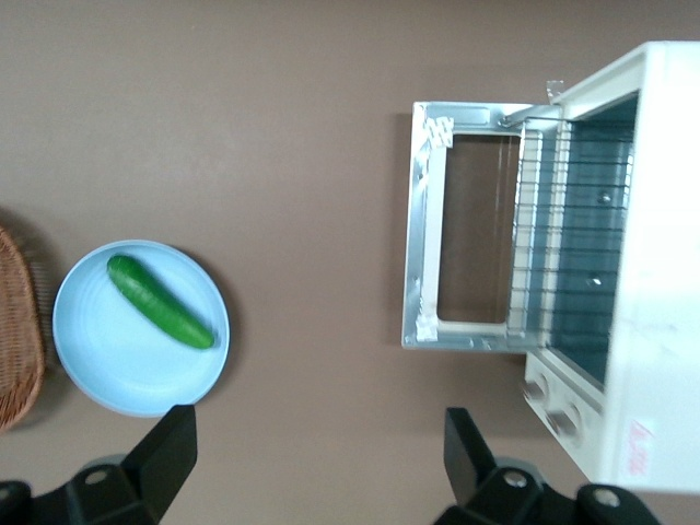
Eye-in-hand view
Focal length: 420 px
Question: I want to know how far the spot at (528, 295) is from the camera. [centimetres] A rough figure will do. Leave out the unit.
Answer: 49

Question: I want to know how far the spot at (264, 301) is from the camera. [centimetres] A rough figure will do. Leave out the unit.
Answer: 55

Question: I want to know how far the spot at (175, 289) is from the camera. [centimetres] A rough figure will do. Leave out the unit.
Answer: 54

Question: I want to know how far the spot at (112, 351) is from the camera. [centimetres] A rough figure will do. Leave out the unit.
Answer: 55

